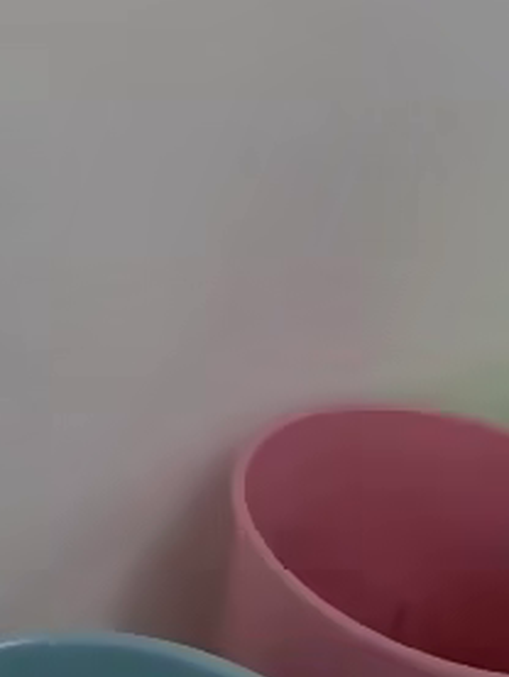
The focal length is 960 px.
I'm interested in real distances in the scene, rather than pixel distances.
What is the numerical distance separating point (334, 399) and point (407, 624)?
0.369 ft

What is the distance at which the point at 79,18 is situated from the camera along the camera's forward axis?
10.66 inches

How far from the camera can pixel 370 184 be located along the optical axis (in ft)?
1.25

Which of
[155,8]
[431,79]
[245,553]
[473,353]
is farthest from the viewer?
[473,353]

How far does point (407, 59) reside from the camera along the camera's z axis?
0.37 meters

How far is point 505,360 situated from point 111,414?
23.9 centimetres

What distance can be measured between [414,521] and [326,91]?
202mm

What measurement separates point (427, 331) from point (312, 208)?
11.1cm

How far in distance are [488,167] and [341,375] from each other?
0.366ft

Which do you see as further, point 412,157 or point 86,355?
point 412,157

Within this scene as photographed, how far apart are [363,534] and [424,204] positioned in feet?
0.49

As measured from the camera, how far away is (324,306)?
0.39 m

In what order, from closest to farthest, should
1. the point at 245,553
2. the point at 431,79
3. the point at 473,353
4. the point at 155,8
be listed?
the point at 155,8 < the point at 245,553 < the point at 431,79 < the point at 473,353

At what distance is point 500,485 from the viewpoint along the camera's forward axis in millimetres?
430

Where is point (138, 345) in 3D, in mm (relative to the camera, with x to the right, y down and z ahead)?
(-41, 2, 334)

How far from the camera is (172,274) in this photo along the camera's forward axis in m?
0.33

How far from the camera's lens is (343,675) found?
0.30 metres

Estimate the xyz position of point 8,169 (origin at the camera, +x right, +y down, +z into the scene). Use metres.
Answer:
(-0.072, -0.050, 0.274)

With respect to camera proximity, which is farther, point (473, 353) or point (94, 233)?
point (473, 353)

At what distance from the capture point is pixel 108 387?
1.094 ft

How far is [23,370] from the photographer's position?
0.30m

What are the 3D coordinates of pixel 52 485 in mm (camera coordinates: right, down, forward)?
(-70, 51, 335)
